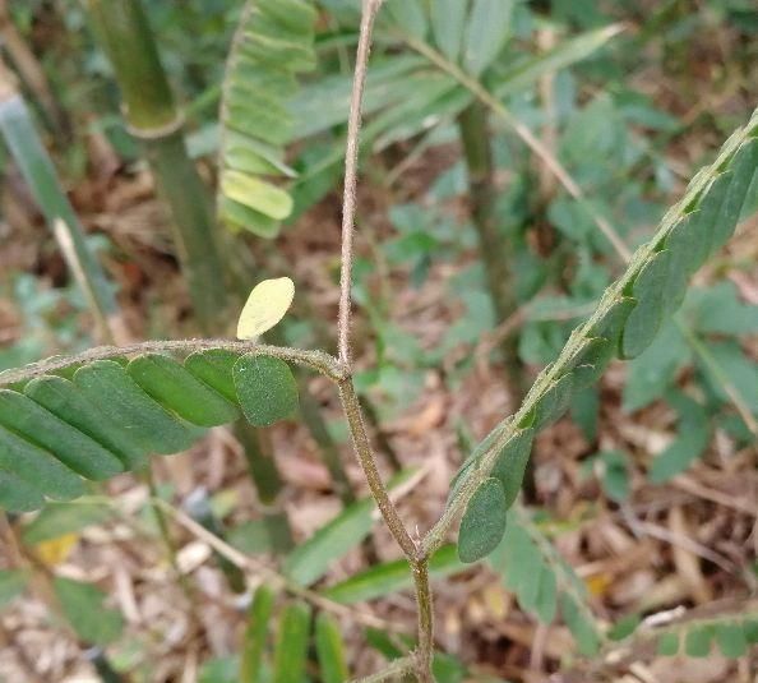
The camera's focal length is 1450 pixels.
I need the width of the yellow leaflet at pixel x=266, y=307. (Unit: centimetres)

0.6

So how far away from us is the green leaflet at pixel x=133, y=407 in this picture? (Unit: centimetres)

25.6

how long is the green leaflet at pixel x=133, y=407 actually, not in the image
(Unit: centimetres)

2.3

Whats the length of the yellow leaflet at pixel x=266, y=307
(Unit: centimetres)

1.3

